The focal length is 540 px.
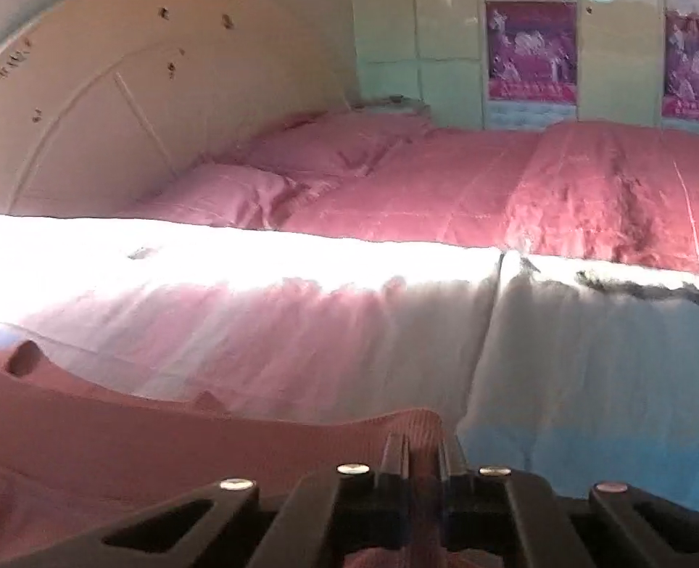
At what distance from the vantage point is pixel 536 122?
7.363 ft

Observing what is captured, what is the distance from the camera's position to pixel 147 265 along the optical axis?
437 mm

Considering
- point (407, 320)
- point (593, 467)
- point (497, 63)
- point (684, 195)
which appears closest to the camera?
point (593, 467)

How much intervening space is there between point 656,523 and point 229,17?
1709mm

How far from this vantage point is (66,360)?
330 millimetres

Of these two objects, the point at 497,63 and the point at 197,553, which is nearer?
the point at 197,553

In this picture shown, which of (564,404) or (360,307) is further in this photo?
(360,307)

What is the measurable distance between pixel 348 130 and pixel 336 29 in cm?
75.2

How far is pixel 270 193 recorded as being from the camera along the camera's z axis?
1242 millimetres

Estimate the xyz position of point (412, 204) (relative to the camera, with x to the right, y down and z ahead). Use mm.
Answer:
(132, -171, 1139)

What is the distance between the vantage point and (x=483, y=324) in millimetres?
290

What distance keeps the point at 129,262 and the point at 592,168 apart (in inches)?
41.57

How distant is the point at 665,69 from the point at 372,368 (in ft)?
7.63

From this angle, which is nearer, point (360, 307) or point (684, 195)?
point (360, 307)

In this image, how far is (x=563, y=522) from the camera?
7.2 cm

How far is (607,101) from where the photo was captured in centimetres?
208.0

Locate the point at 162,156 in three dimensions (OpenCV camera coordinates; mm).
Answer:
(-501, -339, 1347)

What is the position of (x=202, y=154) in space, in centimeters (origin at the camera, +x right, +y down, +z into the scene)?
(-43.0, -37.2, 149.1)

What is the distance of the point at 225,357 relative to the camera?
30.5 centimetres

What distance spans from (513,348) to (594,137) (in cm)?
137.4

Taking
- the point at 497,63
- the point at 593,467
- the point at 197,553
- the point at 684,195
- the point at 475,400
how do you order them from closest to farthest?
the point at 197,553, the point at 593,467, the point at 475,400, the point at 684,195, the point at 497,63

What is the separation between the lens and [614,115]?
209.2cm

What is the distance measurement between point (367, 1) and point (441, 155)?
1257 mm
